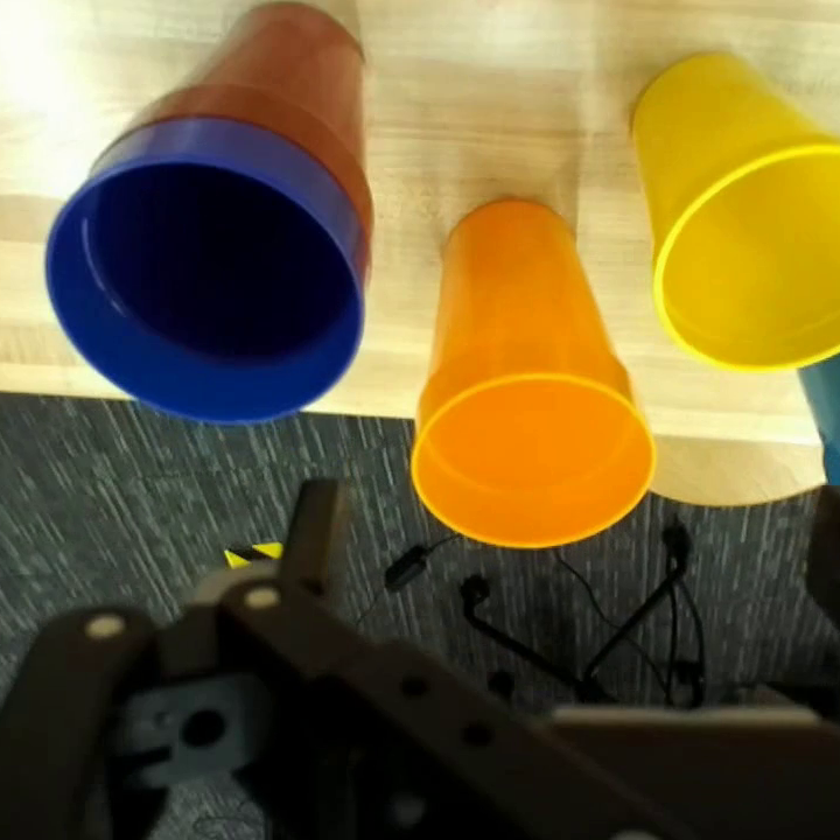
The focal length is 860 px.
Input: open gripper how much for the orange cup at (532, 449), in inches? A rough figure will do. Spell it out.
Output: Three inches
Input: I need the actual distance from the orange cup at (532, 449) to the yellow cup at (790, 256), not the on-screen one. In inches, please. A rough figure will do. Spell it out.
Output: Five inches
